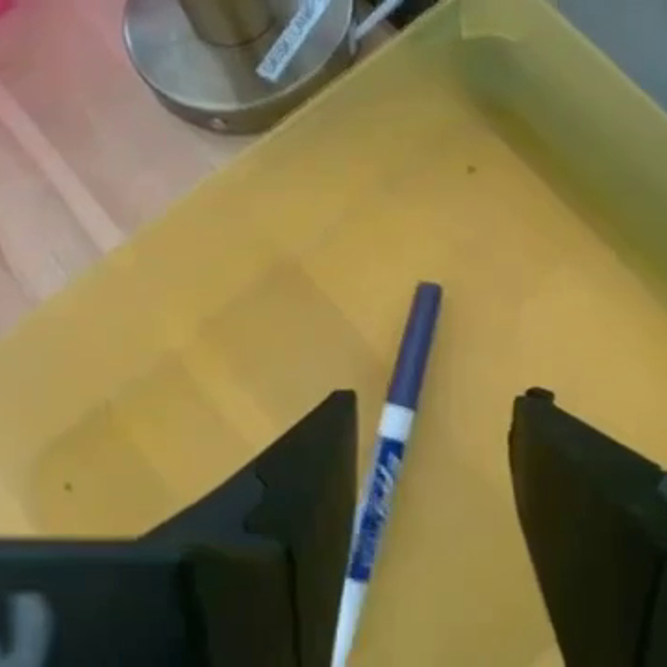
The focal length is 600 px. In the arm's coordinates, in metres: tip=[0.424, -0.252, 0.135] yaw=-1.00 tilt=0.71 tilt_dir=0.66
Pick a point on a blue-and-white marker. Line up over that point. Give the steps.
Blue-and-white marker: at (397, 419)
Going straight down, the gripper lands at: (432, 497)
Offset right in the image ≈ -0.012 m
Offset up in the image ≈ 0.026 m
Image right, in the arm's axes = (cos(yaw), sin(yaw)) = (cos(-1.00), sin(-1.00)) = (0.540, -0.841)
Image up, in the arm's axes = (-sin(yaw), cos(yaw)) = (0.841, 0.540)
Move = offset right · image right + offset up · image up = -0.012 · (0.540, -0.841) + 0.026 · (0.841, 0.540) = (0.015, 0.024) m
New position = tip + move = (0.424, -0.252) + (0.015, 0.024) = (0.439, -0.228) m
Distance to move = √(0.015² + 0.024²) = 0.028 m
Lined up to begin with (within 0.02 m)? 0.028 ≥ 0.02, so no
